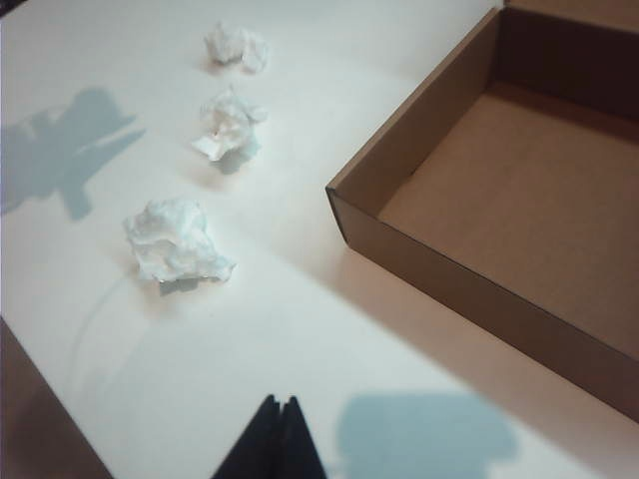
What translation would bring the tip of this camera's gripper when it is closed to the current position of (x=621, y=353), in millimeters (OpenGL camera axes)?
(123, -8, -80)

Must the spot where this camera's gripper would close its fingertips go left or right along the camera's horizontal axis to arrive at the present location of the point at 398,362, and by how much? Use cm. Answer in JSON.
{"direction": "right", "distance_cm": 5.0}

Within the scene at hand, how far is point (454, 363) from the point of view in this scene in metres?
0.248

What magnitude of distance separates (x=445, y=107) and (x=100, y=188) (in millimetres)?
296

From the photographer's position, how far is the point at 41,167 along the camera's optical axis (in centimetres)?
43.6

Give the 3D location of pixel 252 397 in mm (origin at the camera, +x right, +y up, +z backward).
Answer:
(-43, -93, -266)

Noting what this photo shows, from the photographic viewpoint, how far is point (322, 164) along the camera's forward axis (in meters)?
0.350

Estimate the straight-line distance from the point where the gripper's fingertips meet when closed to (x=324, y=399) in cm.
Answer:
16.8

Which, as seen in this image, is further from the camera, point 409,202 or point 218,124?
point 218,124

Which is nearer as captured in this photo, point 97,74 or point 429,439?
point 429,439

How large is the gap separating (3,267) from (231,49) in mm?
275

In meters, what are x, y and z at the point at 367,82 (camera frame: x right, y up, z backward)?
(0.036, 0.133, -0.388)

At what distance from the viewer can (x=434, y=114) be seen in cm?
30.8

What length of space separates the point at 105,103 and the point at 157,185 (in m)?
0.152

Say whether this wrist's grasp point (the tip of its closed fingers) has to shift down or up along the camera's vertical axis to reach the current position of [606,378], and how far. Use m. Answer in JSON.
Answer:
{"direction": "down", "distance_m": 0.025}

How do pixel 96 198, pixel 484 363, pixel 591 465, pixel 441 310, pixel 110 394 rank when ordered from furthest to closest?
pixel 96 198
pixel 110 394
pixel 441 310
pixel 484 363
pixel 591 465

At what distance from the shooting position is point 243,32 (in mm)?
434

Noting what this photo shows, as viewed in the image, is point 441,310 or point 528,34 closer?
point 441,310

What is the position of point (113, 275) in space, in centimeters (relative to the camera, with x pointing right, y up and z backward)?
(-15.9, -2.8, -34.1)

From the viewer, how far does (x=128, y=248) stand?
1.156 ft

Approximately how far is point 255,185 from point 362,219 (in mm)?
134

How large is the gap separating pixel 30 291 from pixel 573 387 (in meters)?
0.375

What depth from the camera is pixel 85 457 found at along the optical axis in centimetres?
27.0

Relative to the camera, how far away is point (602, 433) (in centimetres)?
21.5

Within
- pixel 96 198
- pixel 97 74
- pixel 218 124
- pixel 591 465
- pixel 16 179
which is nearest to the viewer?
pixel 591 465

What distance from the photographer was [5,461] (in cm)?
27.9

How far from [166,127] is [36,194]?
13.2 cm
